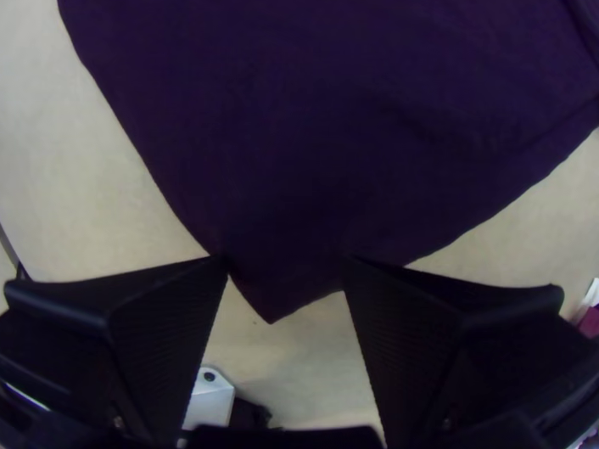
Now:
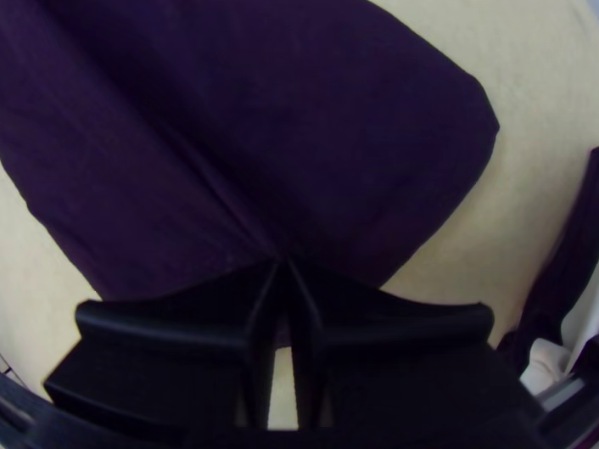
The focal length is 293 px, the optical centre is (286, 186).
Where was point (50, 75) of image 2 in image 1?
out of view
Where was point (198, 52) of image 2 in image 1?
out of view
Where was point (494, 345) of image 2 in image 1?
out of view
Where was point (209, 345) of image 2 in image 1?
on the gripper
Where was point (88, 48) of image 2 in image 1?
out of view
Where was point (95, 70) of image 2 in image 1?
out of view
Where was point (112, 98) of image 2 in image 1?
out of view
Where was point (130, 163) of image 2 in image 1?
out of view
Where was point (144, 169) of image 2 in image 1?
out of view
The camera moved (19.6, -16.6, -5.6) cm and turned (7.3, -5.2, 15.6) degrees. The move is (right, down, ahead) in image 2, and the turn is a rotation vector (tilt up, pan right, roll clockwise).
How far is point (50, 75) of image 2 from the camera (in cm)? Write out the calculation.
Match in image 1: out of view, so can't triangulate
Depth by eye ≈ 12.8 cm
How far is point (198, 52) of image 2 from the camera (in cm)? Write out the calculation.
Match in image 1: out of view, so can't triangulate
Depth by eye ≈ 12.6 cm
